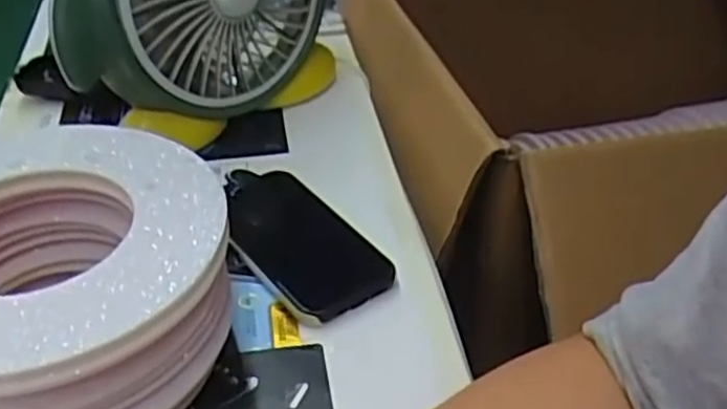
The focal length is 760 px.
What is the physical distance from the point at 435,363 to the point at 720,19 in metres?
0.987

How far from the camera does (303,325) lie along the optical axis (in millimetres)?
476

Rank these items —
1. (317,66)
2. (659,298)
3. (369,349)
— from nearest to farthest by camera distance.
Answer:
(659,298)
(369,349)
(317,66)

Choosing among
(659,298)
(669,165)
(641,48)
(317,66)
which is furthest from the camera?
(641,48)

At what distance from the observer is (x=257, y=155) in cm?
63.5

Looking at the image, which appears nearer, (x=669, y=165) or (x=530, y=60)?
(x=669, y=165)

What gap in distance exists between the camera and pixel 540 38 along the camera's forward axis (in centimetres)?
111.8

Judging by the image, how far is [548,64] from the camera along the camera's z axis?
1.188 metres

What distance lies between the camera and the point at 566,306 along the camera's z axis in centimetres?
53.5

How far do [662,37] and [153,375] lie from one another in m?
1.054

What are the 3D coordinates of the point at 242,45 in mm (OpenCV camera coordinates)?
(-108, -141, 682)

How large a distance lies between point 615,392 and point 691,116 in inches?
29.09

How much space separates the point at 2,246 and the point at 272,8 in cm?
32.2

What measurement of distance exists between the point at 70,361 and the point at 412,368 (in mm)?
229

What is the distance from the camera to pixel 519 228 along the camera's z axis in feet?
1.904

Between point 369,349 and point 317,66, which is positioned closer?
point 369,349

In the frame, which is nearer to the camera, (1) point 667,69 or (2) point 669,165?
(2) point 669,165

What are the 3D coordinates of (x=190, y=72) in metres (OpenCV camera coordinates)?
(-0.169, -0.127, 0.741)

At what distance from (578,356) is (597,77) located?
0.942 m

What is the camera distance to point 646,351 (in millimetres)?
347

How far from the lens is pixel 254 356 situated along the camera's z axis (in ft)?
1.499

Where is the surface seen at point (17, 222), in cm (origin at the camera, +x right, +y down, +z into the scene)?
(-20.2, 1.1, 44.0)

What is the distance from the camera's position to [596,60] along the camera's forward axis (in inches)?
47.39
